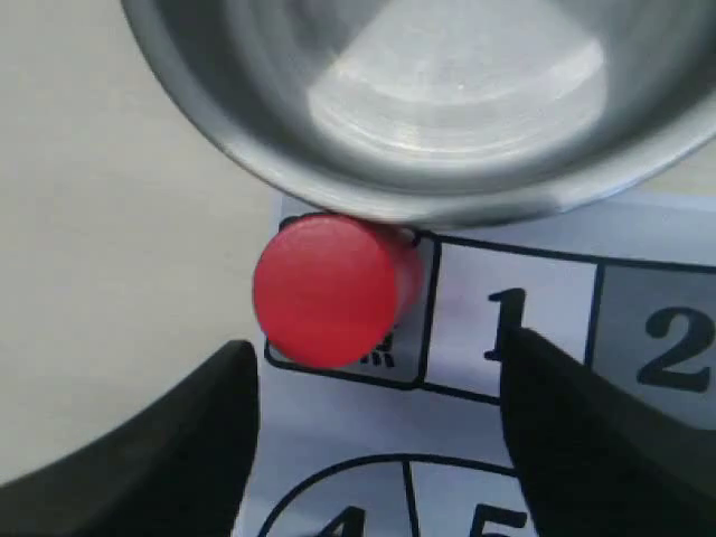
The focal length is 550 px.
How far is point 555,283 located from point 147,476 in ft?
0.428

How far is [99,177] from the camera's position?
0.195 metres

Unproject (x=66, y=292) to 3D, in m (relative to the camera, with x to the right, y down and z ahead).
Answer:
(-0.103, 0.016, 0.198)

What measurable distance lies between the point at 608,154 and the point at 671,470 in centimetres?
7.7

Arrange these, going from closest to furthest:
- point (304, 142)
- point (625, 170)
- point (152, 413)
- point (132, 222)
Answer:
point (152, 413), point (625, 170), point (304, 142), point (132, 222)

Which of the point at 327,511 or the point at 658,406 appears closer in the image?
the point at 658,406

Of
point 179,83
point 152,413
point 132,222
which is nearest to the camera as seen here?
point 152,413

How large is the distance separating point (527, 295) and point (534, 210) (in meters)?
0.051

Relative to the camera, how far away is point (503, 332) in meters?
0.168

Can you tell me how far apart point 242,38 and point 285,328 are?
0.333ft

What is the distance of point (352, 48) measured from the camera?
0.175 metres

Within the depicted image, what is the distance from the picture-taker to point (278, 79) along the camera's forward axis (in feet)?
0.581

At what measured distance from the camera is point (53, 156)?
0.199 m

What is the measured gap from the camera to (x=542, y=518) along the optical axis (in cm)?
10.0

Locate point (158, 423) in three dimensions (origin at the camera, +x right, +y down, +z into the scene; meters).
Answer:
(-0.029, 0.026, 0.082)

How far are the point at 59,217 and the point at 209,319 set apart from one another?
67 millimetres

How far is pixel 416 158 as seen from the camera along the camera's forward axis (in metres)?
0.172

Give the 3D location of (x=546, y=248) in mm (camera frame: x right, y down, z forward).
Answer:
(57, 1, 165)

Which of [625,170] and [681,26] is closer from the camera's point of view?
[625,170]

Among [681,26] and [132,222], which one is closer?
[681,26]

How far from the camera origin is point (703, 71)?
13.6 centimetres

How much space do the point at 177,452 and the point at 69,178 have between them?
154 millimetres

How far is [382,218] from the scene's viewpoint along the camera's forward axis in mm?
131
